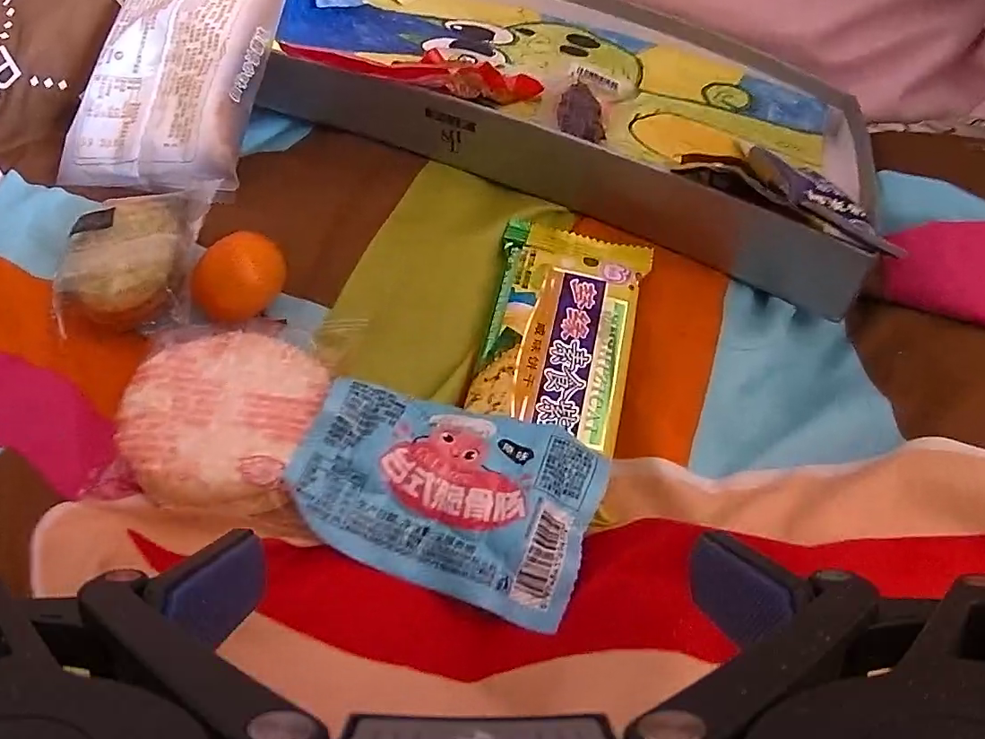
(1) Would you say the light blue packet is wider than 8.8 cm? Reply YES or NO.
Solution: NO
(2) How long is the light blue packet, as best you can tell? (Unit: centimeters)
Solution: 8.6 cm
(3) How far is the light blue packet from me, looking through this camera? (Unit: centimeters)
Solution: 18.7 cm
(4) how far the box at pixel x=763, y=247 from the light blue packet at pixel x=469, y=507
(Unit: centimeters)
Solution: 15.0 cm
